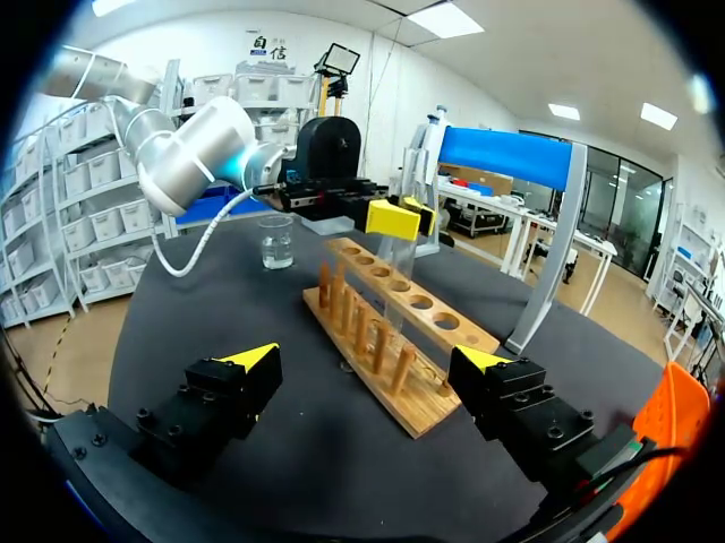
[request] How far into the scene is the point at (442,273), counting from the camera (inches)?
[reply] Depth: 17.3 in.
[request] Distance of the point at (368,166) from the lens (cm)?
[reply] Somewhere near 264.1 cm.
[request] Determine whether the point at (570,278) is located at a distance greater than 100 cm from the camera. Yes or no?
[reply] Yes
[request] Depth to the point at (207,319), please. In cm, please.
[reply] 26.8 cm, roughly.
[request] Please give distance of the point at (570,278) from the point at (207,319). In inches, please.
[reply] ~134.1 in
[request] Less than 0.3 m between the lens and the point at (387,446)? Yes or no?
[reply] Yes
